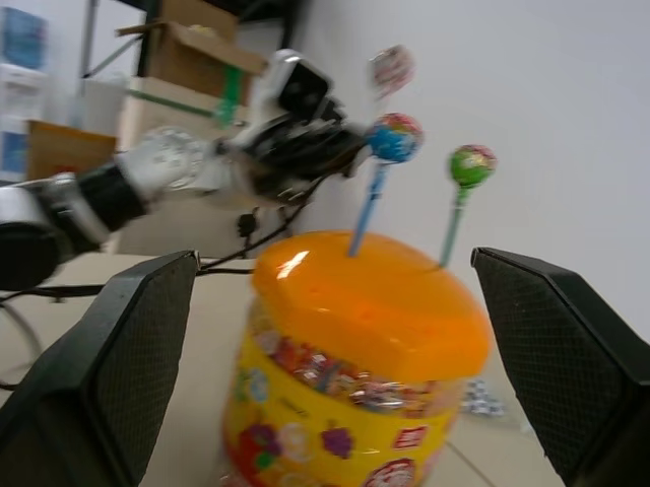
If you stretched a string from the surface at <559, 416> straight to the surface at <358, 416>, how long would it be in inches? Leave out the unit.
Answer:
5.7
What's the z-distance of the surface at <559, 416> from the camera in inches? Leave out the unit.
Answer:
2.7
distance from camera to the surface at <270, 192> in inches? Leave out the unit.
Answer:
12.7
